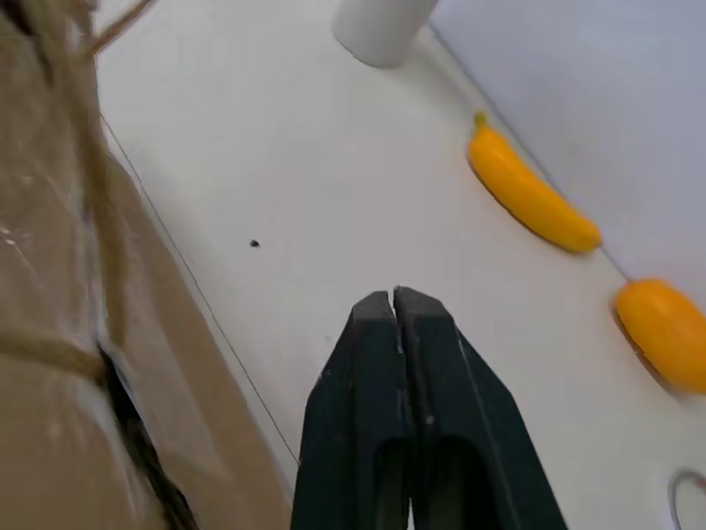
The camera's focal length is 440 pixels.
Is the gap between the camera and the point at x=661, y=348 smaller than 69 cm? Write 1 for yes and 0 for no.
1
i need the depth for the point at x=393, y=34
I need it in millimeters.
399 mm
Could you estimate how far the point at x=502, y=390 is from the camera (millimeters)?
68 mm
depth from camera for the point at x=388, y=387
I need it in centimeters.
6.4 cm
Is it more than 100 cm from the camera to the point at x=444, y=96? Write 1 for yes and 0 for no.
0
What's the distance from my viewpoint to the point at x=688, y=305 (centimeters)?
39.8 cm
